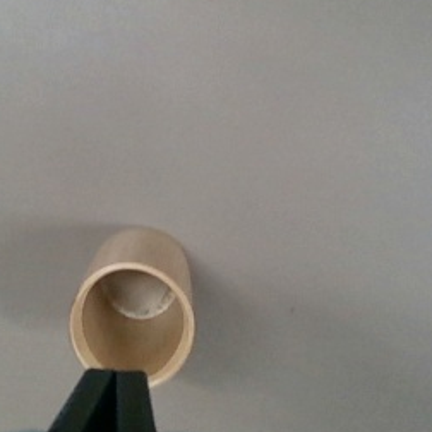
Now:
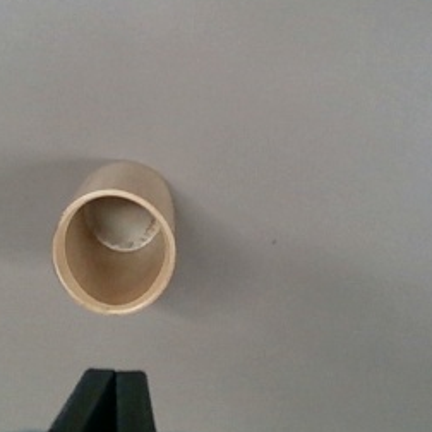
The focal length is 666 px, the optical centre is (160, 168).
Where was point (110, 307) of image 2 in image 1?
hidden
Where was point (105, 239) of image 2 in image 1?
[121, 305]
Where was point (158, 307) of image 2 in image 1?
[178, 379]
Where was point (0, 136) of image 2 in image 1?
[17, 201]
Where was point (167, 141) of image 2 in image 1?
[184, 207]
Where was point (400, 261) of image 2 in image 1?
[421, 330]
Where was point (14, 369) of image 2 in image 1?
out of view
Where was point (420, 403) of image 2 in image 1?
out of view
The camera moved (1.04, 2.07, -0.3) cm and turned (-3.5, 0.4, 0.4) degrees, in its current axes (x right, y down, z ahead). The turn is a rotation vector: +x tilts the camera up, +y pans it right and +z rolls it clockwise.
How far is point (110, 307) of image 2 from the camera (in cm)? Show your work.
Match in image 1: hidden, so can't triangulate
Depth ≈ 44.9 cm
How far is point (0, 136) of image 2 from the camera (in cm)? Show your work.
Match in image 1: (17, 201)
Lens distortion: small
With the camera's turn undone = (17, 201) rotated by (3.5, -0.4, -0.4) degrees = (12, 161)
Shift in y = 161 - 136 = 25 px
Pixels from centre = 161 - 168 = -7 px
Depth = (focal length * move down - pixels from centre * move ahead) / shift = (666 * 2.07 - (-7) * (-0.3)) / 25 = (1378.62 - 2.1) / 25 = 1376.52 / 25 = 55.1 cm
